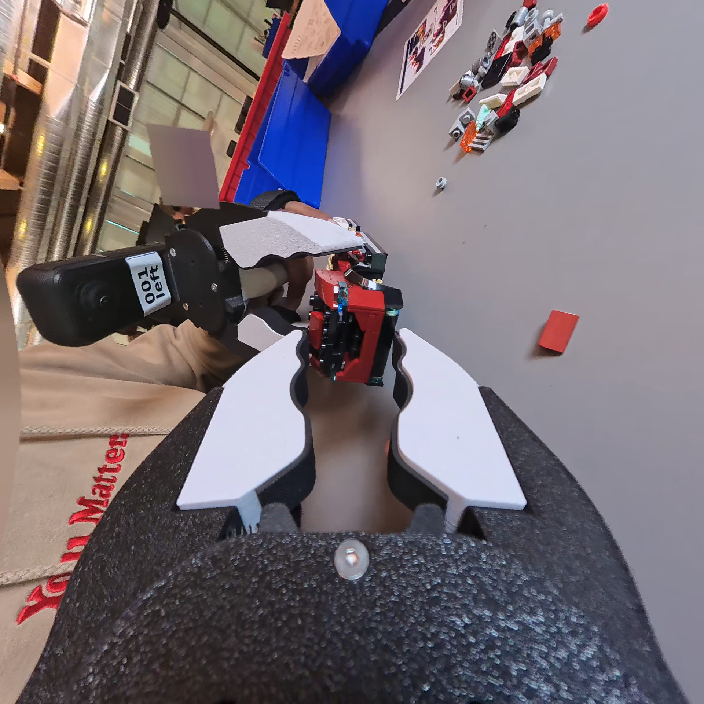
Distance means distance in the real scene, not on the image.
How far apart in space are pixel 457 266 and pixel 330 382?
14.6cm

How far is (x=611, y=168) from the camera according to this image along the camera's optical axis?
0.408ft

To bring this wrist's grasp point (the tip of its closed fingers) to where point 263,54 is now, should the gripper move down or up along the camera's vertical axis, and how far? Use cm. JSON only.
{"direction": "up", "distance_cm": 305.3}

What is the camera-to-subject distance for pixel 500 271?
0.509ft

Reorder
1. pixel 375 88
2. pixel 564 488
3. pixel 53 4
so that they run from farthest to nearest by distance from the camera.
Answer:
pixel 53 4, pixel 375 88, pixel 564 488

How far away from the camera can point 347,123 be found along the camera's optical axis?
1.510 feet

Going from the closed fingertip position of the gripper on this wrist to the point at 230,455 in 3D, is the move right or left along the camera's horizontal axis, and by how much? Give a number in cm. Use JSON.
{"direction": "left", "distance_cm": 2.9}

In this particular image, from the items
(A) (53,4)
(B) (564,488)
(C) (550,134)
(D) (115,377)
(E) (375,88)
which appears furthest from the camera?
(A) (53,4)

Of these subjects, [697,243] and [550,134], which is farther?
[550,134]

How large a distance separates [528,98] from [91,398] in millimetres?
420

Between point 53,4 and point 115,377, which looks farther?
point 53,4

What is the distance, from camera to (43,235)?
14.427 feet

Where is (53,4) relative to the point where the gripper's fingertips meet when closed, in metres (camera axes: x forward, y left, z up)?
(3.513, 3.697, 4.289)

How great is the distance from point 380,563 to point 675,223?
144mm

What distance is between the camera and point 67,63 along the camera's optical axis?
3855 millimetres

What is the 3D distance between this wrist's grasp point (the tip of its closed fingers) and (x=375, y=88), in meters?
0.436

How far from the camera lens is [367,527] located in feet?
0.586

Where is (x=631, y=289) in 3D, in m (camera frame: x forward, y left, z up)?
(0.107, -0.101, 0.022)

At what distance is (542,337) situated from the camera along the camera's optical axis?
12.2 centimetres

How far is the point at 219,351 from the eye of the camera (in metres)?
0.380

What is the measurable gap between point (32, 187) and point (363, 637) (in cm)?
636.6

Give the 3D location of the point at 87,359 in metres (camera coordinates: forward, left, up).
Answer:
(0.326, 0.291, -0.009)

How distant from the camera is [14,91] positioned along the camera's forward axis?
3.455 meters

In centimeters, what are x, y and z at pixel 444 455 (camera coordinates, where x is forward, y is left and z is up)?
(7.2, -2.3, -2.5)

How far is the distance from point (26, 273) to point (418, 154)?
28.0 centimetres

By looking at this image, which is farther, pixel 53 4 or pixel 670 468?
pixel 53 4

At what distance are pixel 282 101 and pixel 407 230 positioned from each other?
406mm
